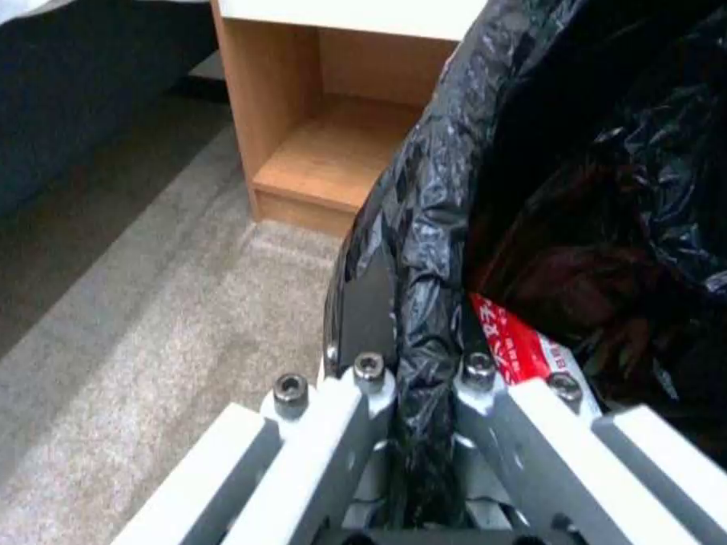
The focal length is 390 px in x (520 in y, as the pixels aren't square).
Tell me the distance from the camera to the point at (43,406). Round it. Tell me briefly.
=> Roughly 51 cm.
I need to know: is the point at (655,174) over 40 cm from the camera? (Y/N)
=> N
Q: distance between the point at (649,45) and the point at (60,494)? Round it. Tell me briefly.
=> Looks like 61 cm.
